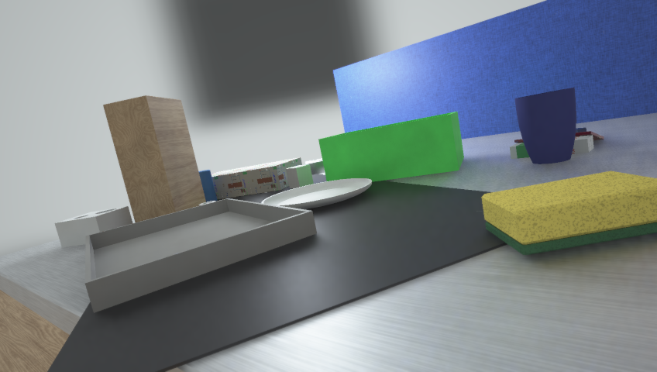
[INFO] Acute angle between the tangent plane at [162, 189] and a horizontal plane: 90 degrees
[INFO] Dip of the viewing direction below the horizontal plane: 8 degrees
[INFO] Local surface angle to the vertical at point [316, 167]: 0 degrees
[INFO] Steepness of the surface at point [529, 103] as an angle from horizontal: 89 degrees
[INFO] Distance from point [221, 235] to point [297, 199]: 15.6 cm
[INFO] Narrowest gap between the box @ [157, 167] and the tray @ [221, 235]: 5.3 cm
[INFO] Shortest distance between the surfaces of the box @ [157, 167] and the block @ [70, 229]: 1.5 cm
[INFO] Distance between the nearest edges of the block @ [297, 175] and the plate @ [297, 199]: 8.2 cm
